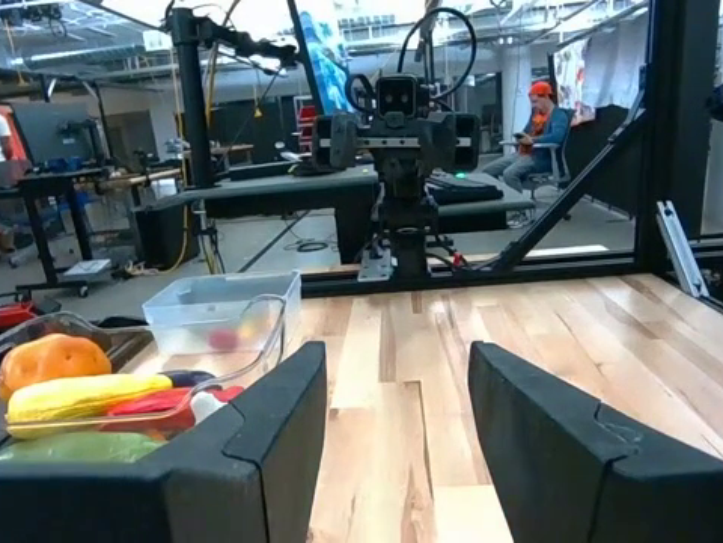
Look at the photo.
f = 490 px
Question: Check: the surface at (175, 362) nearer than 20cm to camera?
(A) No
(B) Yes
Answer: (A)

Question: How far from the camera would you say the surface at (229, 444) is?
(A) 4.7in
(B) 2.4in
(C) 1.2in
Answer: (B)

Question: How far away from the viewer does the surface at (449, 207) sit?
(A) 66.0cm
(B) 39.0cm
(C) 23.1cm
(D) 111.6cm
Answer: (D)

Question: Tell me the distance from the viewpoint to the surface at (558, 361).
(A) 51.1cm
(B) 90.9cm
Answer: (A)

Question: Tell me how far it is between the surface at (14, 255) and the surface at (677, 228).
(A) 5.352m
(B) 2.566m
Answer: (A)

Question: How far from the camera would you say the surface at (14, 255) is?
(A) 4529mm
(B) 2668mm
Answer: (A)

